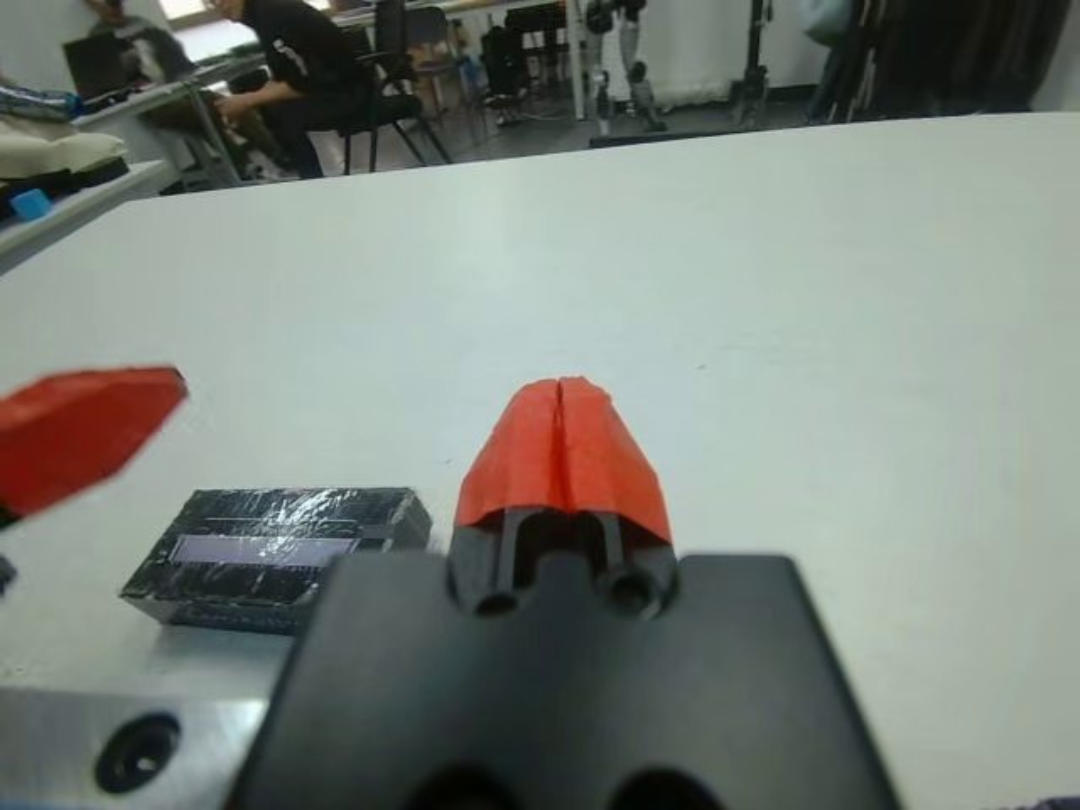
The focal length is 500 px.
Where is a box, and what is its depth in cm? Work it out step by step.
Location: (242, 557)
Edge pixels: (275, 489), (276, 631)
Apparent span = √((276 - 275)² + (631 - 489)²) = 142 px
Real span ≈ 6.1 cm
Distance = focal length × real span / apparent span = 500 × 6.1 / 142 = 21.5 cm
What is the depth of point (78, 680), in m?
0.199
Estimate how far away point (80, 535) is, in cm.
26.1
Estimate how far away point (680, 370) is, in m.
0.282
